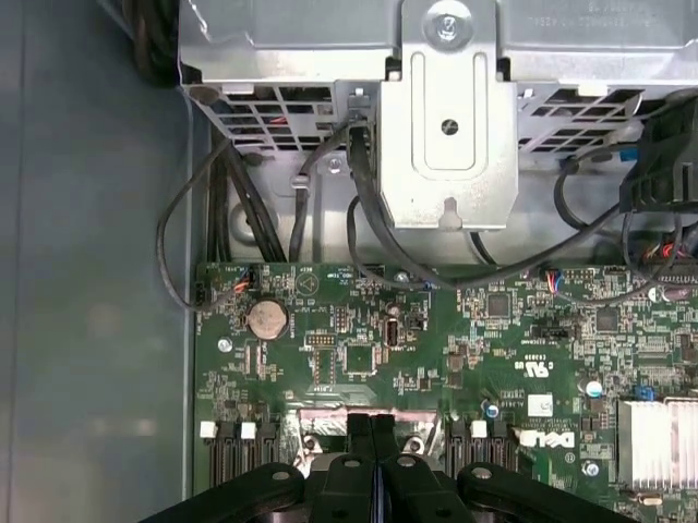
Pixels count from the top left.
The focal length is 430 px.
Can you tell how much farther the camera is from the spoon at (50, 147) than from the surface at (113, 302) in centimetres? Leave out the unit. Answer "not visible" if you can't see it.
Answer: not visible
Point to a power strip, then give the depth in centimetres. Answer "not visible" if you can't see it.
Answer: not visible
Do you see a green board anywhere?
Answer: Yes.
